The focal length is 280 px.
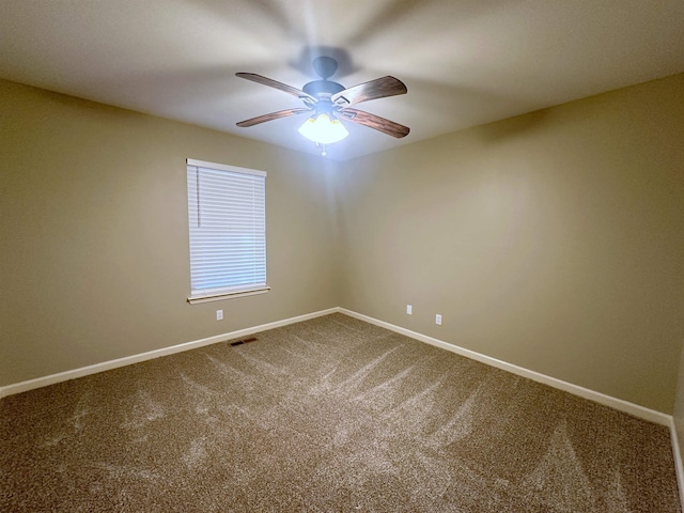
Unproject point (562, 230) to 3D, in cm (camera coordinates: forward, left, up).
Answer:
(234, -183, 22)

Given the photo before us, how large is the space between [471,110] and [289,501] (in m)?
3.03

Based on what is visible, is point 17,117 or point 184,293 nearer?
point 17,117

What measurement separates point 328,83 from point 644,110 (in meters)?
2.18

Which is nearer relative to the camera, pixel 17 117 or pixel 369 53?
pixel 369 53

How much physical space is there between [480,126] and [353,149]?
1486 millimetres

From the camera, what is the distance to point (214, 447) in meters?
1.72

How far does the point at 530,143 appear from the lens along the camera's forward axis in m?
2.48

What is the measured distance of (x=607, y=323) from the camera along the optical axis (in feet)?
7.14

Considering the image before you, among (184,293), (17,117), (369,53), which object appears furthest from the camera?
(184,293)

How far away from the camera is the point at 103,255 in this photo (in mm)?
2549

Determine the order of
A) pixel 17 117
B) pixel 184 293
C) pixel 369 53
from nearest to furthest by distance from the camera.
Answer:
pixel 369 53 < pixel 17 117 < pixel 184 293

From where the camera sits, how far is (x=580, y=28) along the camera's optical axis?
4.73 ft

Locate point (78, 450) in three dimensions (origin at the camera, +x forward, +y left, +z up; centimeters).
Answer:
(166, 155, -114)

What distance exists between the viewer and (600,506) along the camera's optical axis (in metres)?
1.39

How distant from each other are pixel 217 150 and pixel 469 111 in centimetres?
258

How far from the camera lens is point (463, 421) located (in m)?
1.99

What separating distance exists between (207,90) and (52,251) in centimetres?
184

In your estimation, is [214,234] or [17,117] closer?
[17,117]

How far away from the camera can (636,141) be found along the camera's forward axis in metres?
1.99

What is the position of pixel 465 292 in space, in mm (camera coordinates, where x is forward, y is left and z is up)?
(2998, -1309, -380)

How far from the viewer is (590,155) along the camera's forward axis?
218 centimetres

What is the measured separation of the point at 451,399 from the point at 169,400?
2203 mm
